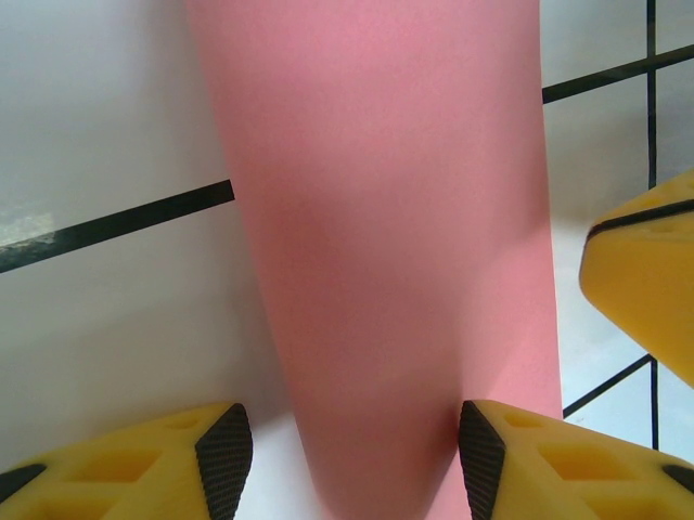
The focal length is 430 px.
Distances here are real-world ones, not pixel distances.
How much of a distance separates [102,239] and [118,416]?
0.113 feet

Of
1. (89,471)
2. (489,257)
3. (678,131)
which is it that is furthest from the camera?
(678,131)

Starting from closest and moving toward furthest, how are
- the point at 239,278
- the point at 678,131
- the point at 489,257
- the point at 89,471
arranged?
the point at 89,471 → the point at 239,278 → the point at 489,257 → the point at 678,131

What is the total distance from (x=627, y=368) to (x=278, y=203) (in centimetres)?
14.1

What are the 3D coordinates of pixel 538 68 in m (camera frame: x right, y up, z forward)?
(0.049, 0.049, 0.107)

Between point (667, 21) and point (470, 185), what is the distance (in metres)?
0.09

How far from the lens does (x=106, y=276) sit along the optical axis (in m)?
0.08

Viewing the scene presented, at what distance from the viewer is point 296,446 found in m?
0.10

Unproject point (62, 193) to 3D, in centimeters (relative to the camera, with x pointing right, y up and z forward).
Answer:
(-4.7, 1.1, 7.1)

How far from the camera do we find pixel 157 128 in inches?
2.93

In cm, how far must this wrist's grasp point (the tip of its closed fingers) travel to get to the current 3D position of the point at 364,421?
0.8

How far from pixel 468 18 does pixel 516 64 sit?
0.02 m

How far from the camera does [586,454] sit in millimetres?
68

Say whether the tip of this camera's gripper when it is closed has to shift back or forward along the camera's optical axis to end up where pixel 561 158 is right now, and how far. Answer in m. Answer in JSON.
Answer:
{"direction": "forward", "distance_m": 0.023}

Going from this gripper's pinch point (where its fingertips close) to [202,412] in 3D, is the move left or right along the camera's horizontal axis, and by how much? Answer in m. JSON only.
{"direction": "left", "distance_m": 0.029}

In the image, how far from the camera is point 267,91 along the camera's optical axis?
0.253ft

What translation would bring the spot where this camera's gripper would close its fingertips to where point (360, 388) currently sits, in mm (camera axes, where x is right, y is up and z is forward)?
(2, 6, 3)

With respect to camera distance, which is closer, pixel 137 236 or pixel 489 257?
pixel 137 236

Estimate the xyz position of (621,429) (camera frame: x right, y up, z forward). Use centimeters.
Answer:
(10.3, -6.2, 15.8)

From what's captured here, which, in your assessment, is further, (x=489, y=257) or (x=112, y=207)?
(x=489, y=257)

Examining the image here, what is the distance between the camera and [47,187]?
0.07m

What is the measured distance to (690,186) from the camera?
9.5 cm

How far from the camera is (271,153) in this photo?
8.0 cm

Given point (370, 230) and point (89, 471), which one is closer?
point (89, 471)

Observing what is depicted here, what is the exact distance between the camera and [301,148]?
0.266ft

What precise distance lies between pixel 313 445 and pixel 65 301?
6.2 cm
